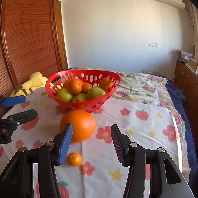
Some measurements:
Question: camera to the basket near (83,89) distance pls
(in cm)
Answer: Close to 30.5 cm.

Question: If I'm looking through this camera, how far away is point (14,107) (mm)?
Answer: It's 333 mm away.

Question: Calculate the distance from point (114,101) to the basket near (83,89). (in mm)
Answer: roughly 131 mm

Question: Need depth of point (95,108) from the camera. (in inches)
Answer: It's roughly 11.0 in from the lens.

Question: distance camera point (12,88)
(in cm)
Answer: 63.5 cm or so.

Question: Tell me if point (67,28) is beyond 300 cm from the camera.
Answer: no

